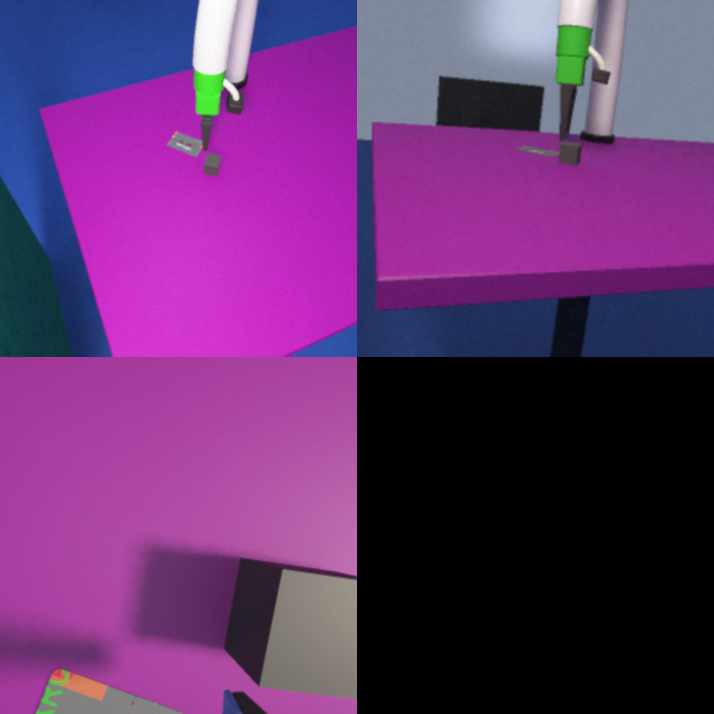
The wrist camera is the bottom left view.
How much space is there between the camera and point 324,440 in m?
0.162

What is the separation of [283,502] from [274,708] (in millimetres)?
79

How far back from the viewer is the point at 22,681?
5.75 inches

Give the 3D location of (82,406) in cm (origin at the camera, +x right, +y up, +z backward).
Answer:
(-3.3, 4.4, -14.7)

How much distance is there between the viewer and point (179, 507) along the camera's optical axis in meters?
0.154

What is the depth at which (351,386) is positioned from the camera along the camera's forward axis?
6.41 inches

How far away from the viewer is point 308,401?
16.0 cm

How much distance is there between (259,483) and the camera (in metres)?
0.159

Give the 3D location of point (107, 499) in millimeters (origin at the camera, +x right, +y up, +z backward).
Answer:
(-25, 12, -149)

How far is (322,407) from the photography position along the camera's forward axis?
161 millimetres

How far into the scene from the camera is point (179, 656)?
6.14 inches

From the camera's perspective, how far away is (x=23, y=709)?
0.146 m

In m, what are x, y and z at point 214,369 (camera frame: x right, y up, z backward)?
(0.012, 0.056, -0.154)
